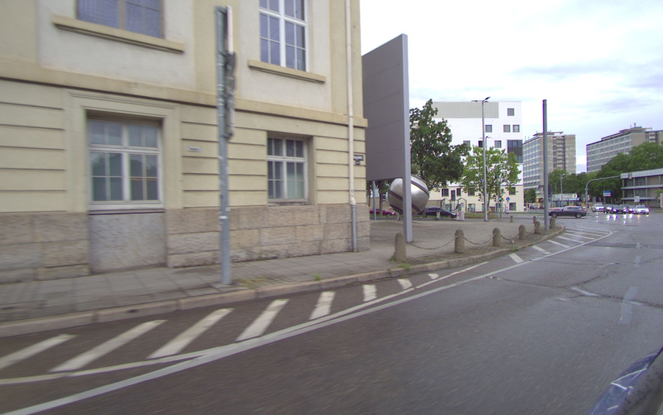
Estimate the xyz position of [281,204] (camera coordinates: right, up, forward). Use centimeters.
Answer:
(-144, 8, 1039)

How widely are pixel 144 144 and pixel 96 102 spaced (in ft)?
4.00

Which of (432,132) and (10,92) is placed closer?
(10,92)

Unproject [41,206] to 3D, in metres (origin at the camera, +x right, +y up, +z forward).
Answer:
(-5.56, 0.02, 6.96)

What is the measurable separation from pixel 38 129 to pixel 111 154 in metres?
1.38

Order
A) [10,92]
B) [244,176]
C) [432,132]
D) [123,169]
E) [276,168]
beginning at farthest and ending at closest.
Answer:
1. [432,132]
2. [276,168]
3. [244,176]
4. [123,169]
5. [10,92]

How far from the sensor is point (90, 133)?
25.4ft

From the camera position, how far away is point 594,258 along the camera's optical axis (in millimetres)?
10943

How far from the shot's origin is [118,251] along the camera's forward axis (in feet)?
26.0

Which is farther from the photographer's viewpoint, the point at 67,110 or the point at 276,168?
the point at 276,168

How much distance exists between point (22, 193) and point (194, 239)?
326cm

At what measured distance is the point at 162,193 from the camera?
28.1ft

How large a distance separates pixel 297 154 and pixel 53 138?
5.81 meters

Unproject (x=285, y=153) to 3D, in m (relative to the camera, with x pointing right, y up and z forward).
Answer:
(-1.33, 1.51, 10.53)

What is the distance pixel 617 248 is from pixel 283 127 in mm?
13196

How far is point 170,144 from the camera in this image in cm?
832

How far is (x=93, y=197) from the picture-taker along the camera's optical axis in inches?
308

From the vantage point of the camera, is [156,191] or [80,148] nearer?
[80,148]

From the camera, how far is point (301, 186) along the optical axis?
36.2 ft

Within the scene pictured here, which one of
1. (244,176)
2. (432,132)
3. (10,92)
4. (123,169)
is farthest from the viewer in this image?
(432,132)

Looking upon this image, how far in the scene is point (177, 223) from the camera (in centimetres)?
832

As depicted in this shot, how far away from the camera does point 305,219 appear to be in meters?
10.3

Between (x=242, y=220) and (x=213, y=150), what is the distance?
1.81 metres
